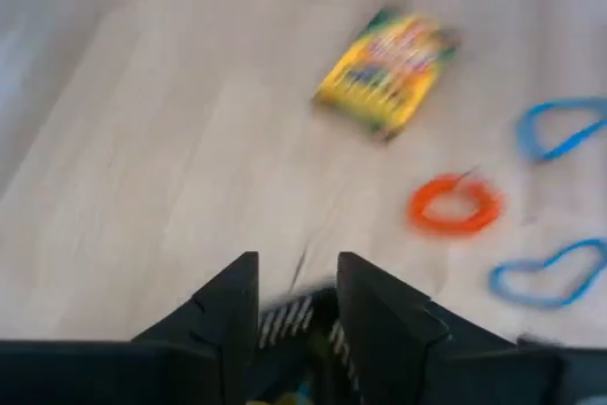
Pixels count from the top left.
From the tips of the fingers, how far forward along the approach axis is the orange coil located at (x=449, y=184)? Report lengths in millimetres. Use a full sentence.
In the pointing direction, the distance still to close between the jaws and the orange coil located at (x=449, y=184) is 148 mm.
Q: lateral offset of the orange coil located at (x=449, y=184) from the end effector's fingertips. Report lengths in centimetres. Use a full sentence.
The side-to-side move that centers the gripper on the orange coil located at (x=449, y=184) is 11.8 cm to the right.
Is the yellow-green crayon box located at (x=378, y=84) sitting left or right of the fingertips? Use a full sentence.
From the hand's current position, the yellow-green crayon box located at (x=378, y=84) is to the right.
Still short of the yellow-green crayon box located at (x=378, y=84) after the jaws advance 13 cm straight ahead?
Yes
